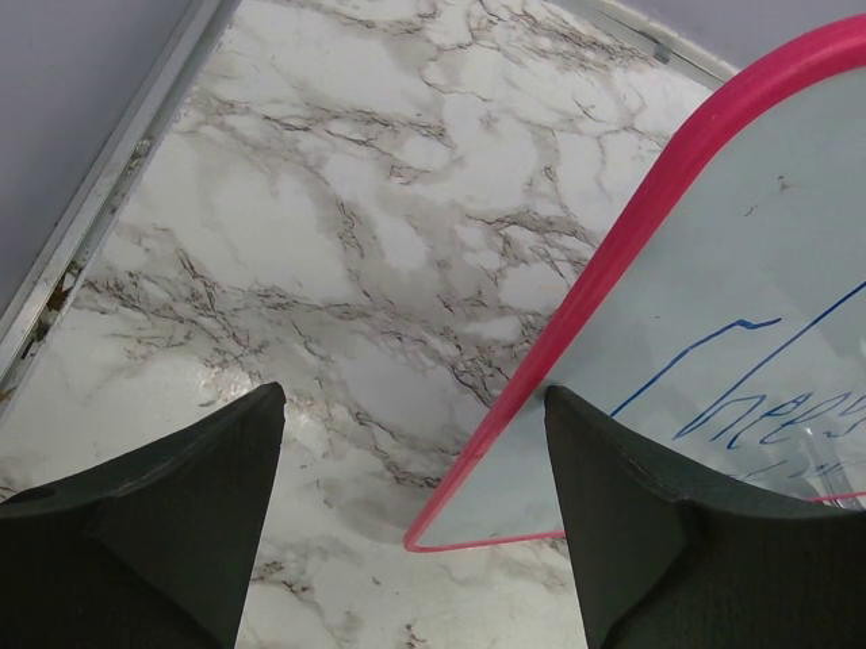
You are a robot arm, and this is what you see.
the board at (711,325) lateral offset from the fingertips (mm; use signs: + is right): 77
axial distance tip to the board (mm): 7
